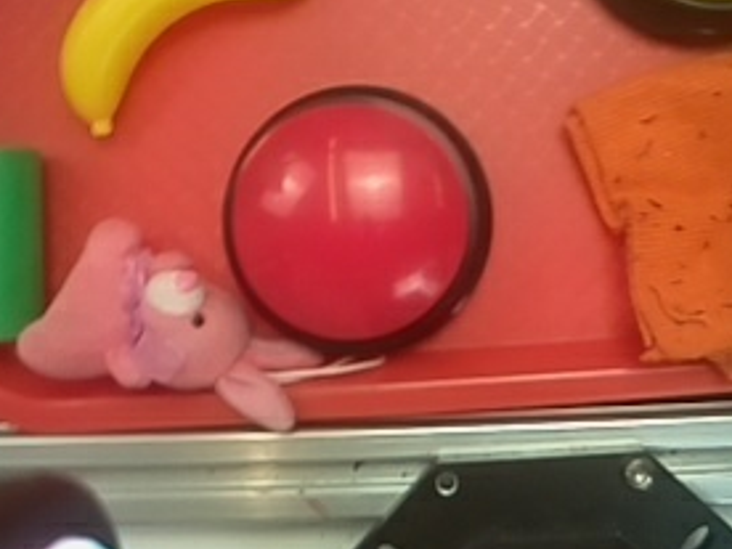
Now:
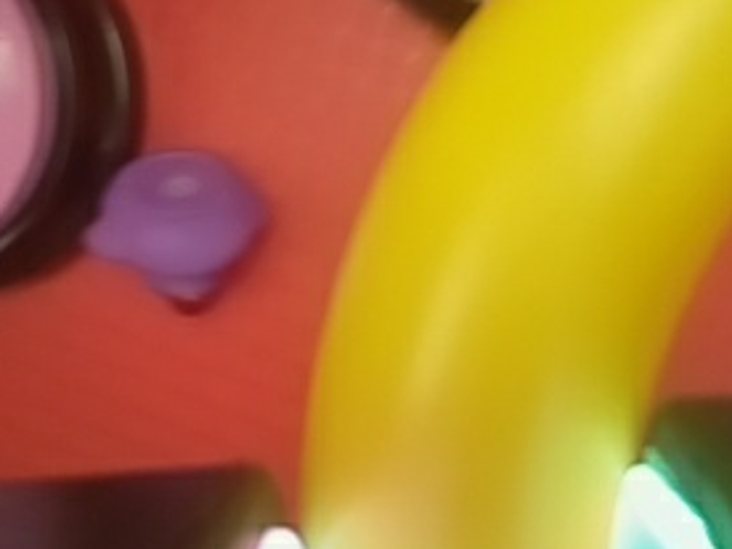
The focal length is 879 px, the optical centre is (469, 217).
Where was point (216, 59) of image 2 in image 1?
out of view
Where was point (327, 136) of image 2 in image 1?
out of view
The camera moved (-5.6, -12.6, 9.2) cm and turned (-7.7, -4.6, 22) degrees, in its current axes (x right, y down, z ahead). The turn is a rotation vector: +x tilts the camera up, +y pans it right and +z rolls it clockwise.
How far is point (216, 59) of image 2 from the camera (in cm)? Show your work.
Match in image 1: out of view, so can't triangulate
Estimated depth ≈ 19.0 cm
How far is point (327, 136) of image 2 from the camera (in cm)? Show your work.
Match in image 1: out of view, so can't triangulate
Estimated depth ≈ 19.2 cm
